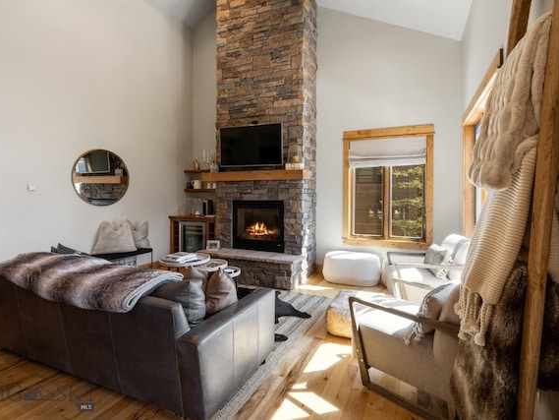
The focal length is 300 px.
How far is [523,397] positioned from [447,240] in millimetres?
2791

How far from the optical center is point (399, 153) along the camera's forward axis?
4371mm

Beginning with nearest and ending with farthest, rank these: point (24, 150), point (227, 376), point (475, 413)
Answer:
point (475, 413)
point (227, 376)
point (24, 150)

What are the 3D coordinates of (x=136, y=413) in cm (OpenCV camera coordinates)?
(-82, 117, 177)

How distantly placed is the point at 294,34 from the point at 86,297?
4.20m

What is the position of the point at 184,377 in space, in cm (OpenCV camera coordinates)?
(-49, 86, 158)

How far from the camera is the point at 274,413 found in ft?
5.73

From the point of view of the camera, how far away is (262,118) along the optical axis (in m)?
4.61

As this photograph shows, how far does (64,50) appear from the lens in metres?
4.03

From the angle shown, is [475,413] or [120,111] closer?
[475,413]

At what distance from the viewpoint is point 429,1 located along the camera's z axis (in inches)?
137

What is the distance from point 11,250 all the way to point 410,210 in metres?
5.14

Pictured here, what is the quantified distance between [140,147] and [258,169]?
2.06 meters

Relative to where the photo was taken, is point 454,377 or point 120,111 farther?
point 120,111

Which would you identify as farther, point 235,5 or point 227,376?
point 235,5

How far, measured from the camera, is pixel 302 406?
5.89ft

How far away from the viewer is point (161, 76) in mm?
5382

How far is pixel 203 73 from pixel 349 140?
10.8 ft

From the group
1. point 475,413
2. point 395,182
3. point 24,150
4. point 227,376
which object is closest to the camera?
point 475,413

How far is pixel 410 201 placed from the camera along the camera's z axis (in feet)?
14.6

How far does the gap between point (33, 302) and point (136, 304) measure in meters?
0.98

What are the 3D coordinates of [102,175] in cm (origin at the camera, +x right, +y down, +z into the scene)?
(-259, -51, 453)

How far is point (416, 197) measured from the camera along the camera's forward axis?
441 centimetres
